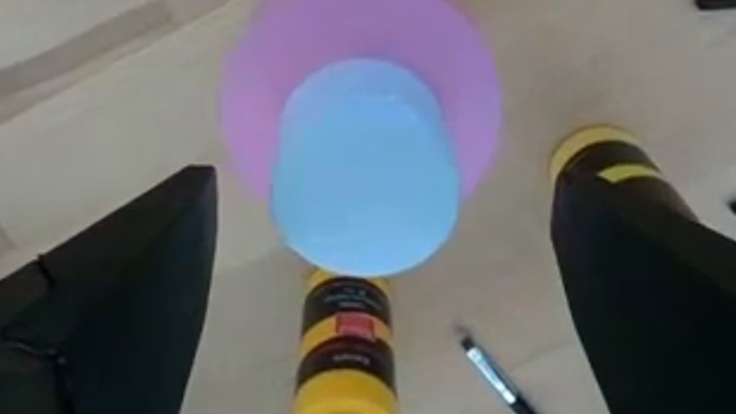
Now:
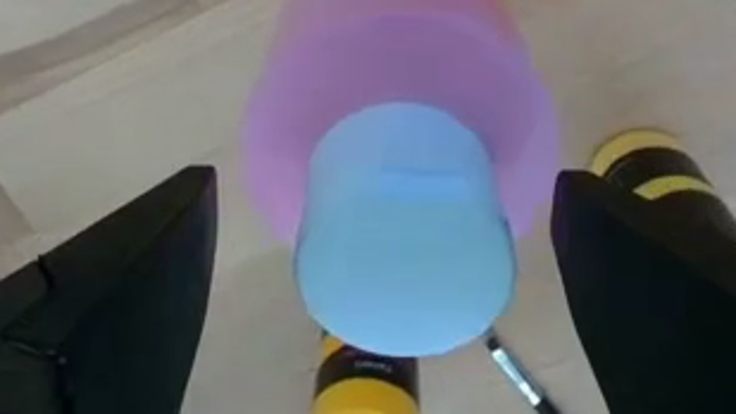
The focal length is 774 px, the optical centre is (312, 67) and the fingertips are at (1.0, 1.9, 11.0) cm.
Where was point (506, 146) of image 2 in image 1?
[456, 100]
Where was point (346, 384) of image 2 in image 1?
[325, 376]
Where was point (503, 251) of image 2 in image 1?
[452, 190]
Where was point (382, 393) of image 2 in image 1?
[360, 384]
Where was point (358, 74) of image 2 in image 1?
[324, 38]
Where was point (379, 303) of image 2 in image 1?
[347, 227]
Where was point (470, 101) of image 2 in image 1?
[424, 58]
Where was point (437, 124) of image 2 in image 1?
[393, 74]
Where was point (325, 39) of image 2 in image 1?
[292, 9]
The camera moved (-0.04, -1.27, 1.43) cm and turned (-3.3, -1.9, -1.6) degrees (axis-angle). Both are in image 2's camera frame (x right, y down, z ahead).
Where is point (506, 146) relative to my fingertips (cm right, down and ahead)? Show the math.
In image 1: (456, 100)
Lens distortion: small
Corrected for the turn = (456, 100) rotated by (3.3, 1.9, 1.6) degrees = (482, 60)
Parallax in y = 60 - 146 = -86 px
Pixels from centre = 60 - 67 = -7 px
Depth = (focal length * move down - pixels from centre * move ahead) / parallax = (774 * (-1.27) - (-7) * 1.43) / (-86) = (-982.98 - (-10.01)) / (-86) = -972.97 / (-86) = 11.3 cm
Right of the camera = (x - centre x) * depth / focal length = (506 - 312) * 11.3 / 774 = 2.8 cm
Down from the camera = (y - centre y) * depth / focal length = (146 - 67) * 11.3 / 774 = 1.2 cm
From the fingertips = (right, down, depth) - fingertips = (2.8, 1.2, 11.3) - (1.0, 1.9, 11.0) = (1.8, -0.7, 0.3) cm
Between the fingers? maybe
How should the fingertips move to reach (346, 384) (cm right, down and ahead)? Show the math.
In image 1: (325, 376)
Lens distortion: small
Corrected for the turn = (325, 376) rotated by (3.3, 1.9, 1.6) degrees = (342, 326)
Parallax in y = 326 - 384 = -58 px
Pixels from centre = 326 - 67 = 259 px
Depth = (focal length * move down - pixels from centre * move ahead) / parallax = (774 * (-1.27) - 259 * 1.43) / (-58) = (-982.98 - 370.37) / (-58) = -1353.35 / (-58) = 23.3 cm
Right of the camera = (x - centre x) * depth / focal length = (346 - 312) * 23.3 / 774 = 1.0 cm
Down from the camera = (y - centre y) * depth / focal length = (384 - 67) * 23.3 / 774 = 9.5 cm
From the fingertips = (right, down, depth) - fingertips = (1.0, 9.5, 23.3) - (1.0, 1.9, 11.0) = (0.0, 7.6, 12.3) cm
Between the fingers? no
